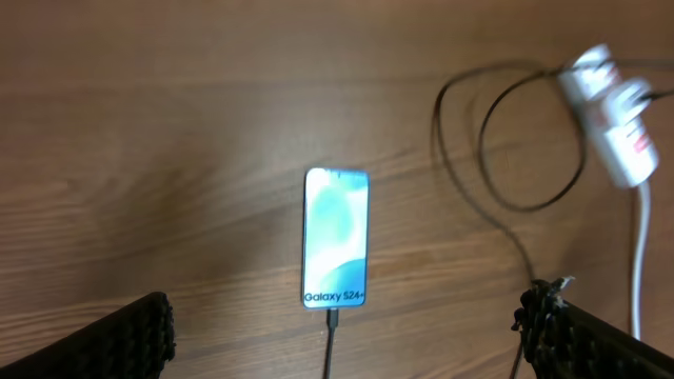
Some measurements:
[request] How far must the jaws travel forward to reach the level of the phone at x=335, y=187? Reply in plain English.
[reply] In the gripper's forward direction, the gap from the tips to the phone at x=335, y=187 measures 28.6cm.
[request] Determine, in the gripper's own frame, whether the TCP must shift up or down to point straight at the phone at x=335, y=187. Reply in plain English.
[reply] To aim directly at the phone at x=335, y=187, the end effector must shift, in its own frame, down.
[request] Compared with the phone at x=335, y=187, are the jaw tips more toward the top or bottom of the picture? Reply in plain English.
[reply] The jaw tips are closer to the bottom edge than the phone at x=335, y=187.
